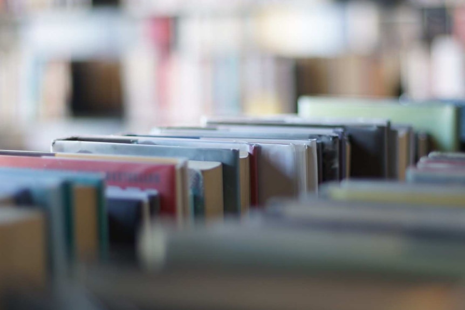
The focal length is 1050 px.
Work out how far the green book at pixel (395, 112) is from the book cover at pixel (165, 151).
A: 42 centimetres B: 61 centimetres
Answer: A: 42 centimetres
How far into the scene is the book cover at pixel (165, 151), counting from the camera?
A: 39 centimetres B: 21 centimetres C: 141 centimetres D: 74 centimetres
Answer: D: 74 centimetres
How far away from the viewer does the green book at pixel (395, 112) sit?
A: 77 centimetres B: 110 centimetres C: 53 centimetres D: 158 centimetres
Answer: B: 110 centimetres
